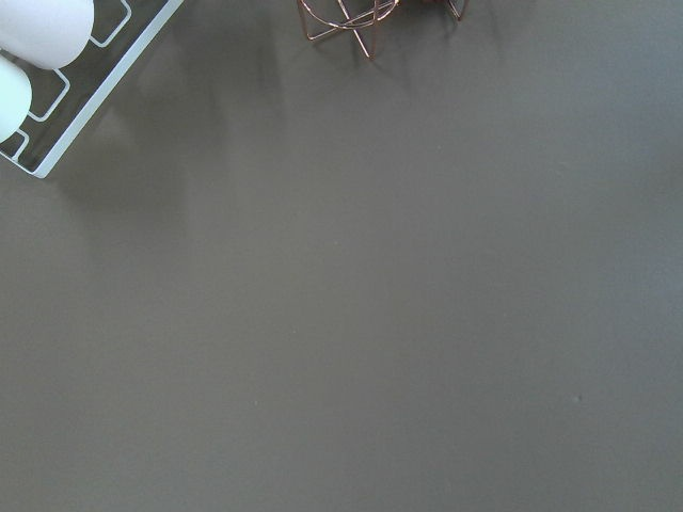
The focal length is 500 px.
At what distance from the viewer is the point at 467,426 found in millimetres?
392

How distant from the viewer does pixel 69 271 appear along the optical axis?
42.2cm

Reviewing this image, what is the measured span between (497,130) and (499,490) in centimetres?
29.4

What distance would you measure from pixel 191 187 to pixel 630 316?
0.38m

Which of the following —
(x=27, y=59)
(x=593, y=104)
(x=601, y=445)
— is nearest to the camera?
(x=27, y=59)

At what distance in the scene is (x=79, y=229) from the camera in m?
0.43

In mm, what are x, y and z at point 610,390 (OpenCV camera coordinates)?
(213, 105, 393)

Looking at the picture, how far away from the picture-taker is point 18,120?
0.35 metres

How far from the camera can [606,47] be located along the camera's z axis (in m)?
0.44

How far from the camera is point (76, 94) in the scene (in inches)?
17.08

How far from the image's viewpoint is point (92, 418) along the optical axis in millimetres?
403

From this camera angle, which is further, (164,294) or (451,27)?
(451,27)

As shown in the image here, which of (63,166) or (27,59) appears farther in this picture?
(63,166)

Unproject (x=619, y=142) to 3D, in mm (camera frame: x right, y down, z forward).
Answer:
(238, -100, 425)

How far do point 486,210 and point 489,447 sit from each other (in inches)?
7.53

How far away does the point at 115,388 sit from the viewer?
1.333ft

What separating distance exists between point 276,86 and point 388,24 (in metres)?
0.12

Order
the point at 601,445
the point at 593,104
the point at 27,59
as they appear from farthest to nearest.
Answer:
the point at 593,104
the point at 601,445
the point at 27,59

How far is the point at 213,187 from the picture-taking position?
0.43 meters

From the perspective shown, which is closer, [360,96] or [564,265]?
[564,265]

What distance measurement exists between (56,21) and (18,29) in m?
0.03

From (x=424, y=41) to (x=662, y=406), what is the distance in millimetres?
364

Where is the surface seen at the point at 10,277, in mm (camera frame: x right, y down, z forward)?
(-284, 16, 423)
